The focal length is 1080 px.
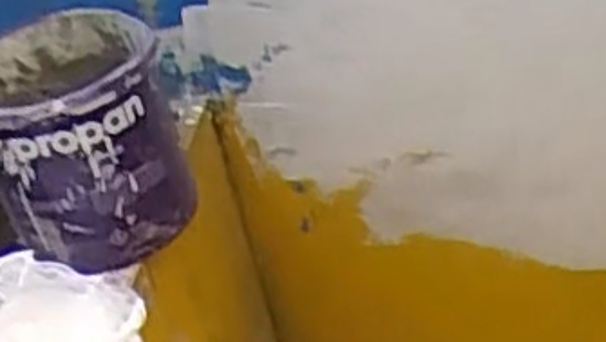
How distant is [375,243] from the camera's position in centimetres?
132.5

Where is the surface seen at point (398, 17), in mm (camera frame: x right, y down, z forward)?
(107, -172, 1204)

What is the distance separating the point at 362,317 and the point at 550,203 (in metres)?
0.30

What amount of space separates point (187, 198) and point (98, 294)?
13.1 centimetres

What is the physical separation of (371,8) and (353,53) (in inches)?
2.13

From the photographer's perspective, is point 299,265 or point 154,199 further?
point 299,265

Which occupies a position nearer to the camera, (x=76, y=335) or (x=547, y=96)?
(x=76, y=335)

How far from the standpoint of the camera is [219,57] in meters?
1.18

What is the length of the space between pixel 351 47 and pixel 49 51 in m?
0.32

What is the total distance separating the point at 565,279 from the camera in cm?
133.2

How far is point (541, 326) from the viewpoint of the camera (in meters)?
1.39

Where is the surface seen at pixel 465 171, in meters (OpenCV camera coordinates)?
(0.189, 0.000, 1.244)

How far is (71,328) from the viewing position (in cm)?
89.2

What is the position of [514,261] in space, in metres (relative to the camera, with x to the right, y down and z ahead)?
(0.263, 0.113, 1.321)

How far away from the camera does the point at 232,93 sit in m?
1.21

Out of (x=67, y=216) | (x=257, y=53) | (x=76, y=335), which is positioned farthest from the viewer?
(x=257, y=53)

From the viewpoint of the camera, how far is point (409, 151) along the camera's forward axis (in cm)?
122.2

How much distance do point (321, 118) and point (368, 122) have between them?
0.06 metres

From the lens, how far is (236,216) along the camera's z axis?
123.0cm

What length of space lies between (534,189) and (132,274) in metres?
0.50

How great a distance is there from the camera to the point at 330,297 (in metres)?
1.40

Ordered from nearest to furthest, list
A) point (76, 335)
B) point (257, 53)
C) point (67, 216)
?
point (76, 335), point (67, 216), point (257, 53)
